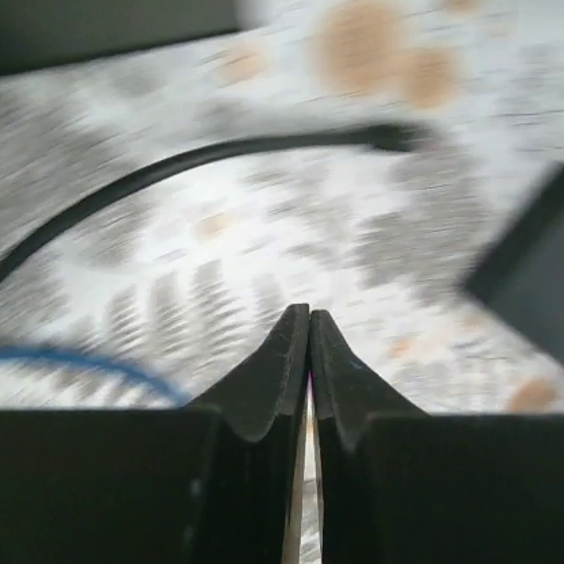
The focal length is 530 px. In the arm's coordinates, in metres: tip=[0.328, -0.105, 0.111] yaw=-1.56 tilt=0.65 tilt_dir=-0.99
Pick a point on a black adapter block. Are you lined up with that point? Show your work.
Black adapter block: pixel (563, 269)
Spot straight below the gripper: (190, 202)
Gap right in the image ≈ 0.222 m
Gap up in the image ≈ -0.087 m
Image right, in the arm's axes = (cos(yaw), sin(yaw)) = (cos(-1.56), sin(-1.56)) = (0.011, -1.000)
Image up, in the arm's axes = (-sin(yaw), cos(yaw)) = (1.000, 0.011)
Move = gap right * image right + gap up * image up = 0.222 * (0.011, -1.000) + (-0.087) * (1.000, 0.011) = (-0.085, -0.223) m
Goal = tip + move = (0.328, -0.105) + (-0.085, -0.223) = (0.243, -0.328) m
Length of the move = sqrt((-0.085)^2 + (-0.223)^2) = 0.239 m
Lined up (within 0.02 m)? 0.239 >= 0.02, so no
